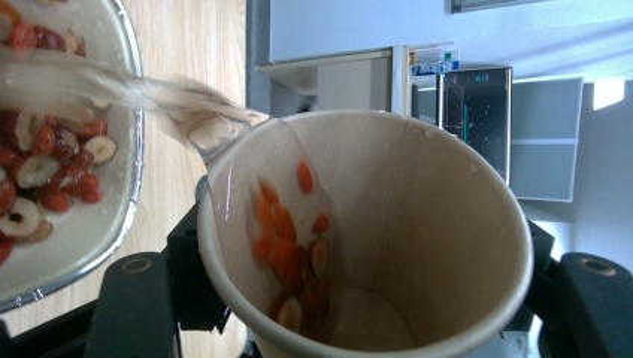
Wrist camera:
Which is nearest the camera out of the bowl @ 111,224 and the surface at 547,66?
bowl @ 111,224
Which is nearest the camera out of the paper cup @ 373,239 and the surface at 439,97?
paper cup @ 373,239
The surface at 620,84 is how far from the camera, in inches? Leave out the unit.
69.5
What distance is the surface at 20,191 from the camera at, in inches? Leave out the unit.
5.0
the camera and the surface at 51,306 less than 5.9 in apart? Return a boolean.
false
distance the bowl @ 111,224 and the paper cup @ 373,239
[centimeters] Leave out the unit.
12.2
